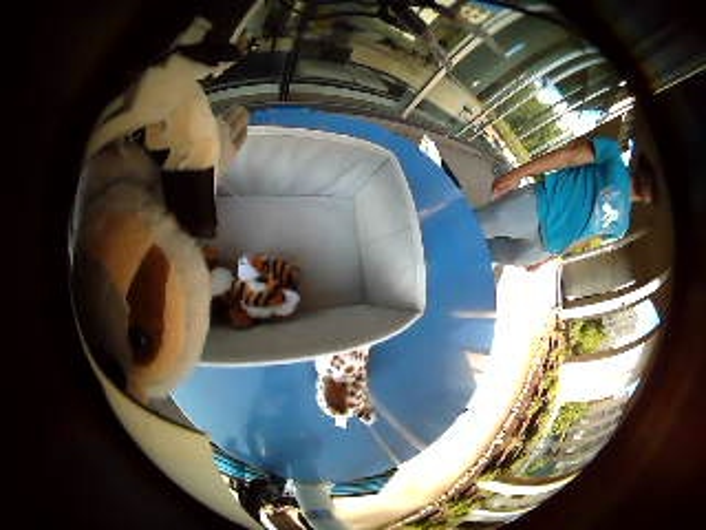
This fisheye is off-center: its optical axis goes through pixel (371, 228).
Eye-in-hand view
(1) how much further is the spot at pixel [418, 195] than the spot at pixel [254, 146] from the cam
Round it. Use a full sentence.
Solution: From the camera, the spot at pixel [418, 195] is more distant than the spot at pixel [254, 146] by 30 cm.
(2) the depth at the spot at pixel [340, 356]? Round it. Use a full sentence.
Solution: From the lens, the spot at pixel [340, 356] is about 20 cm away.
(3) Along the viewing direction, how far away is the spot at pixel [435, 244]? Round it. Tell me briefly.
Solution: The spot at pixel [435, 244] sits 45 cm from the camera.
